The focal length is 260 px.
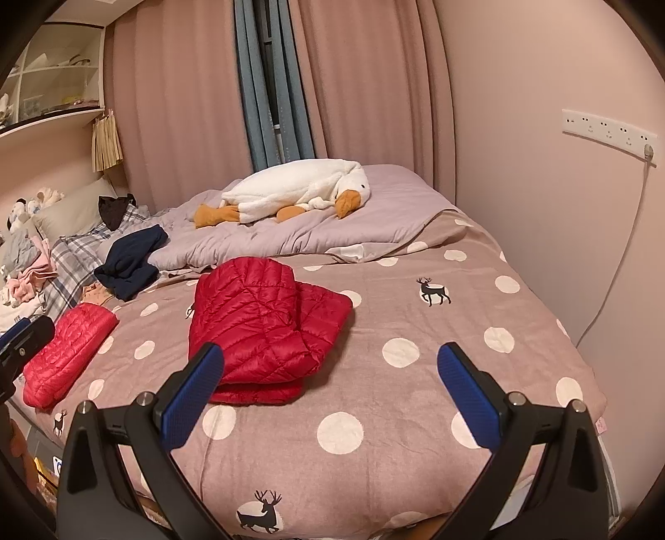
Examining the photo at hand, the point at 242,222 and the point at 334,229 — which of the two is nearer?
the point at 334,229

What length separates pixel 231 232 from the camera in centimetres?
82.4

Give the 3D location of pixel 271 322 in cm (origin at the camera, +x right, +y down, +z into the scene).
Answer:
(-8.7, 7.5, 35.7)

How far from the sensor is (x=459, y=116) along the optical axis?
48.53 inches

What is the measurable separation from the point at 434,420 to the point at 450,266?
0.421 m

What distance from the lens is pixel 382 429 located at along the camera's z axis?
309 mm

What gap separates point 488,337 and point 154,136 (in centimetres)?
200.0

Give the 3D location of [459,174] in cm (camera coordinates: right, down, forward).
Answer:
(84.5, -62.8, 143.5)

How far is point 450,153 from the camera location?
138.6 centimetres

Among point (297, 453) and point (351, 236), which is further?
point (351, 236)

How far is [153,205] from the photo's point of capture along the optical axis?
1.480 meters

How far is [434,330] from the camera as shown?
45.7cm

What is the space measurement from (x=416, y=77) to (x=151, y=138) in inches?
69.39

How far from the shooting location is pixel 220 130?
1.297m

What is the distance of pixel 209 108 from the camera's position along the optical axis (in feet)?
3.965

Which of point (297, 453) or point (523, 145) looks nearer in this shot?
point (297, 453)

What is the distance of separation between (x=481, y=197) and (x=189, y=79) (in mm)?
1937
